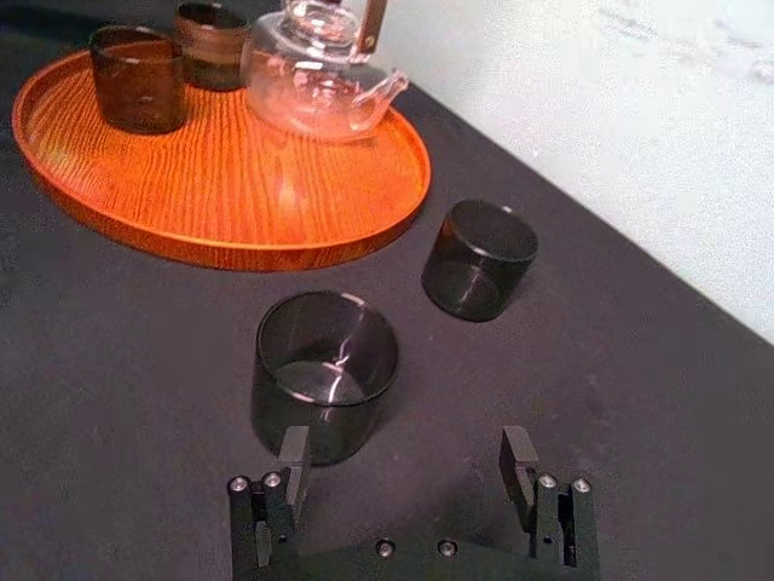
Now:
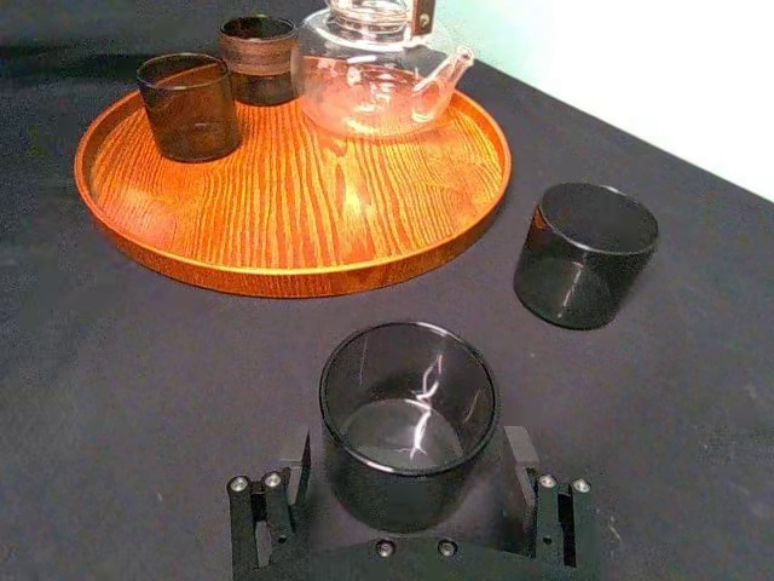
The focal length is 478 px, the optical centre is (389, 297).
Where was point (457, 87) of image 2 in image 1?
[391, 105]
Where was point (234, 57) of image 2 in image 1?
[187, 40]
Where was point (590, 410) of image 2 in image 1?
[472, 384]
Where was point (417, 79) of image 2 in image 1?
[357, 91]
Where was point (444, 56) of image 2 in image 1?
[383, 76]
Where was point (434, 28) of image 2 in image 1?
[377, 49]
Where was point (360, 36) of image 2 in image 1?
[310, 45]
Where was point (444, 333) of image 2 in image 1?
[364, 306]
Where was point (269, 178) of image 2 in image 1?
[211, 159]
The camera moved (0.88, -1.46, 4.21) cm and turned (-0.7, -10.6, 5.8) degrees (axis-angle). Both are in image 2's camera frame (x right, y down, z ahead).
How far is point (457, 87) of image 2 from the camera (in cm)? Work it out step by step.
Match in image 1: (391, 105)
Lens distortion: small
Corrected for the turn = (391, 105) rotated by (0.7, 10.6, -5.8) degrees = (460, 92)
Disparity in y = 92 - 87 = 5 px, too small to triangulate
Depth by eye: about 50.3 cm
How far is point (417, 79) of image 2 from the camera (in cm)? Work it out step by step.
Match in image 1: (357, 91)
Lens distortion: small
Corrected for the turn = (357, 91) rotated by (0.7, 10.6, -5.8) degrees = (424, 84)
Disparity in x = 424 - 417 = 7 px, too small to triangulate
Depth by eye: about 36.2 cm
